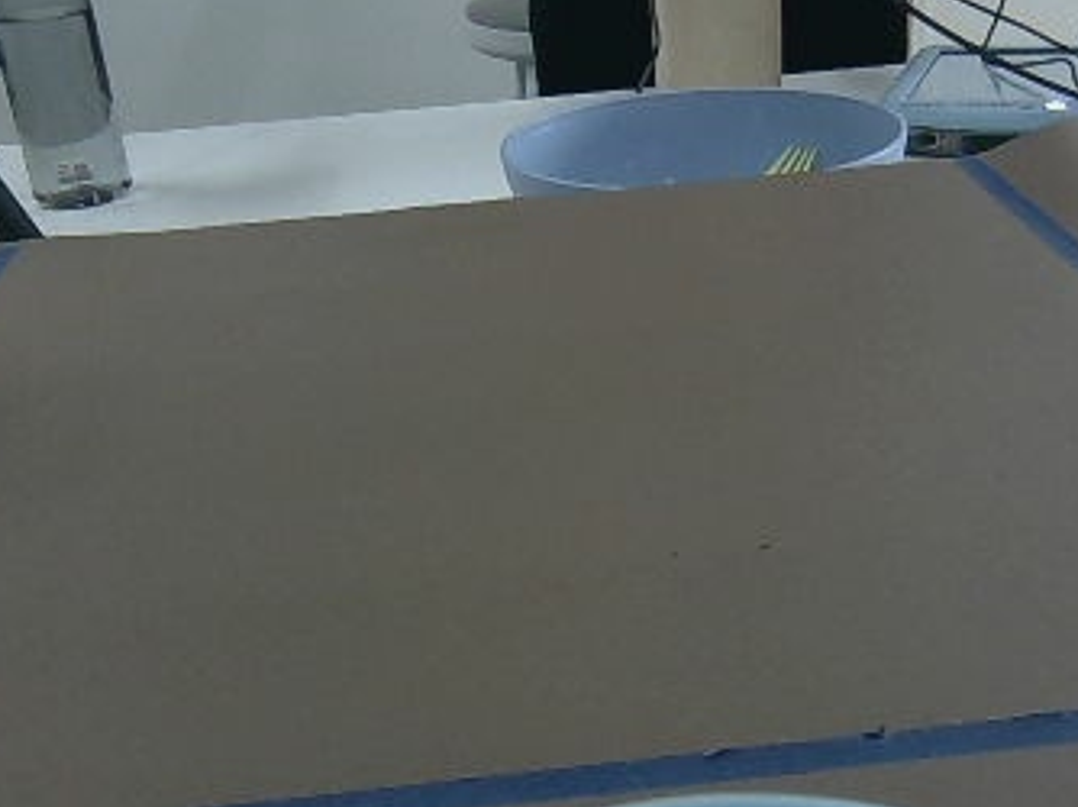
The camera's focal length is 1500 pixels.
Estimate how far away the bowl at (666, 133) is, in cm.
73.5
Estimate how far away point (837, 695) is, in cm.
30.4
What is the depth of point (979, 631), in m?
0.322
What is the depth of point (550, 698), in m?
0.310
